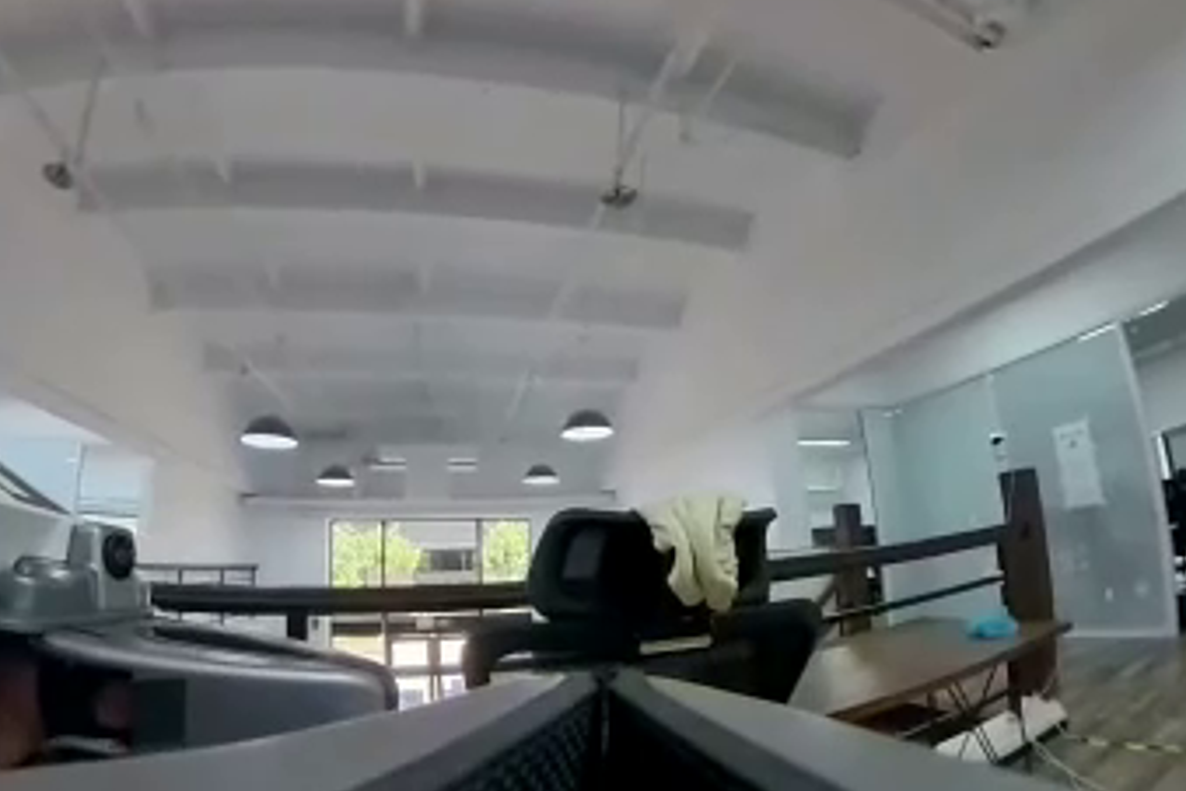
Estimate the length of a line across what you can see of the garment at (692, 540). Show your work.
Actual size: about 11.7 cm
Endpoints: (692, 495), (692, 607)
Size in pixels = 607 - 495 = 112 px
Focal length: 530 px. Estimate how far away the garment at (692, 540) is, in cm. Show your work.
Depth = focal length * actual size / size in pixels = 530 * 11.7 / 112 = 55.4 cm
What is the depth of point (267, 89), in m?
2.574
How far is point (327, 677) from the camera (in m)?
0.129
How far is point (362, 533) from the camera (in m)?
6.283
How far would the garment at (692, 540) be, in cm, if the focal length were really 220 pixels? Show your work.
Depth = focal length * actual size / size in pixels = 220 * 11.7 / 112 = 23.0 cm
